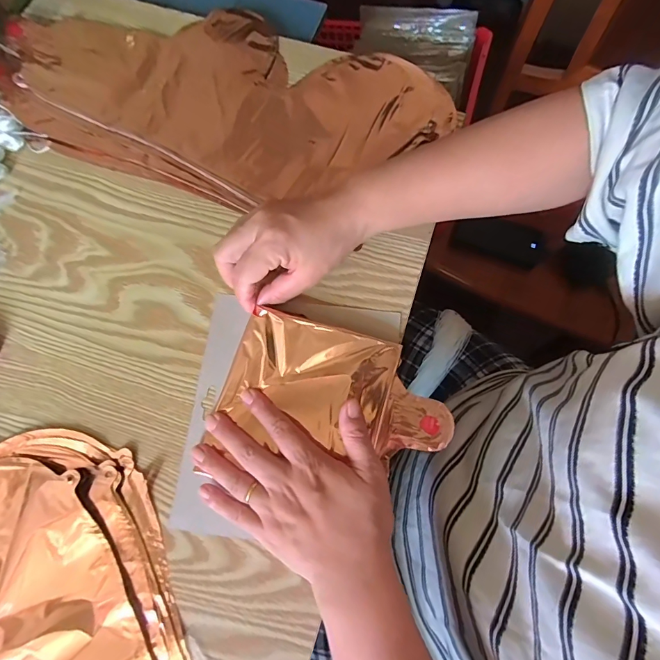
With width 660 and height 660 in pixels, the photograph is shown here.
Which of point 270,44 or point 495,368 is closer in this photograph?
point 270,44

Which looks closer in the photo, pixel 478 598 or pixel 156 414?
pixel 478 598

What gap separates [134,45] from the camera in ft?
1.443

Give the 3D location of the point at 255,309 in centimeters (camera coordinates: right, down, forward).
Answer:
(-6.3, -1.7, 33.6)

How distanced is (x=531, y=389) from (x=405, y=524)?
0.186 m

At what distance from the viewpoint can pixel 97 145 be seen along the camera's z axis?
40.3cm

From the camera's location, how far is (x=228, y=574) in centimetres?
29.6

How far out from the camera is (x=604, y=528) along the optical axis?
20.6 centimetres

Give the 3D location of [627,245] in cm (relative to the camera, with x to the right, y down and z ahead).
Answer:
(21.1, -6.0, 28.1)

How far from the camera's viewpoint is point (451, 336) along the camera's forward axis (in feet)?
1.782

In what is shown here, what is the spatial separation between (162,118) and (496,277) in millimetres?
581

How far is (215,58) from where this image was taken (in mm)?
424

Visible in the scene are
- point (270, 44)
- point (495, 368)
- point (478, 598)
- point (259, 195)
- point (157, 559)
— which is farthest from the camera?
point (495, 368)

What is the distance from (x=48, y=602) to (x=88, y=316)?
0.219m

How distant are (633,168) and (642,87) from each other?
5.5cm

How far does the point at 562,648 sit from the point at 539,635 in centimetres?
2.3

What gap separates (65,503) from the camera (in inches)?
11.79

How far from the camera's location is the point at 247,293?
31.8cm

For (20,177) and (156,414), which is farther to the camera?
(20,177)

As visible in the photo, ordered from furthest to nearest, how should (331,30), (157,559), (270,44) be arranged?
(331,30)
(270,44)
(157,559)

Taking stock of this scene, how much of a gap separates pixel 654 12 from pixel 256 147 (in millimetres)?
854

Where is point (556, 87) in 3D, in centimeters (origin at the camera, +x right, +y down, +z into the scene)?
(44.6, -47.8, 78.3)

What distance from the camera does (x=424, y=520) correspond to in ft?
1.226
